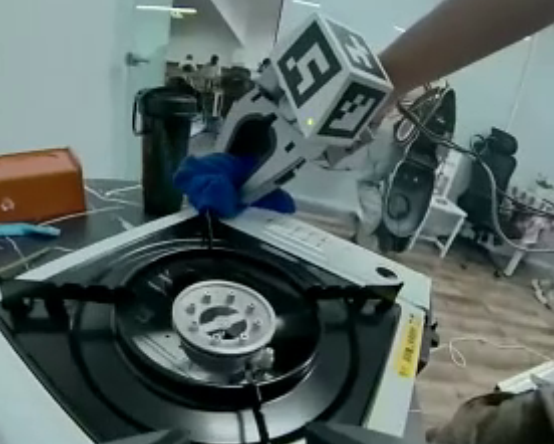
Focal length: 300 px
the spot at pixel 344,396-the spot at pixel 125,226 closer to camera	the spot at pixel 344,396
camera-nearest of the burner located at 219,318 and the spot at pixel 514,344	the burner located at 219,318
distance the burner located at 219,318 to the spot at pixel 482,151	316.2 cm
estimated depth of the spot at pixel 23,328	13.1 cm
camera depth of the spot at pixel 23,31	90.0 cm
the spot at pixel 494,240 depth (from camera)	255.5 cm
viewer distance to the spot at pixel 482,151	257.8 cm
3D dist the spot at pixel 23,328 to the spot at pixel 514,344	230.8 cm
